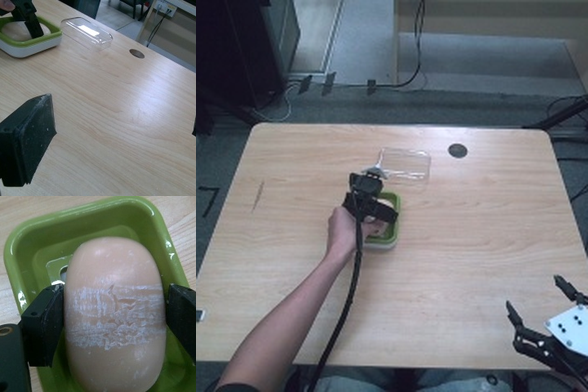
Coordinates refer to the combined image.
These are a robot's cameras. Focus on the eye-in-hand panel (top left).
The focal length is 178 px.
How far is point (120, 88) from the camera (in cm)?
37.0
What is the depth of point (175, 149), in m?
0.301
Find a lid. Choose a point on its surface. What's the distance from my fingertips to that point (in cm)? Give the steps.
Where the fingertips would meet: at (128, 108), depth ≈ 11.2 cm
Lid: at (86, 33), depth ≈ 45.6 cm
Forward = object depth - fingertip depth = 45.6 - 11.2 = 34.4 cm
Right of the fingertips ≈ -8.0 cm
Down from the fingertips ≈ -17.1 cm
Straight-line distance = √(forward² + right² + down²) = √(34.4² + (-8.0)² + (-17.1)²) = 39.2 cm
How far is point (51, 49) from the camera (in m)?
0.387
